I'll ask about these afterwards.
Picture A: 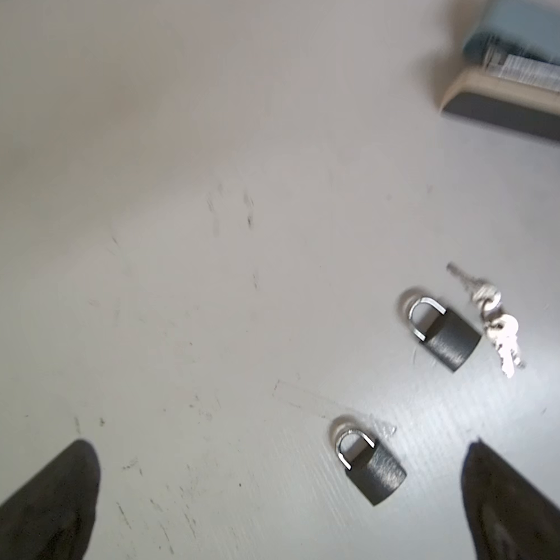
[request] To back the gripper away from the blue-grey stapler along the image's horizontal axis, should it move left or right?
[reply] left
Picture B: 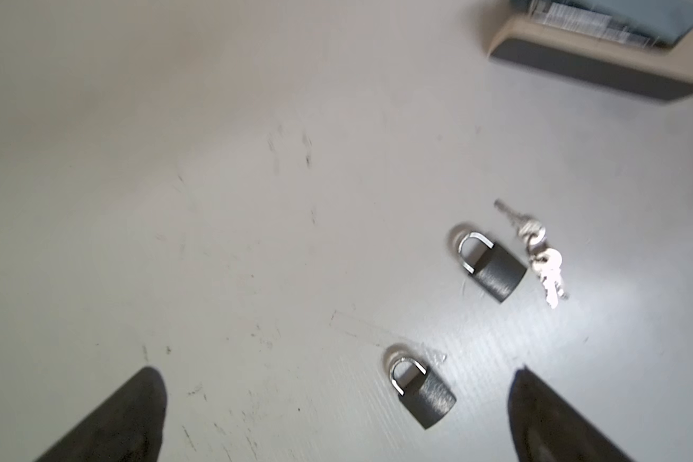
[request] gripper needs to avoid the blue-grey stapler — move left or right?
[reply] left
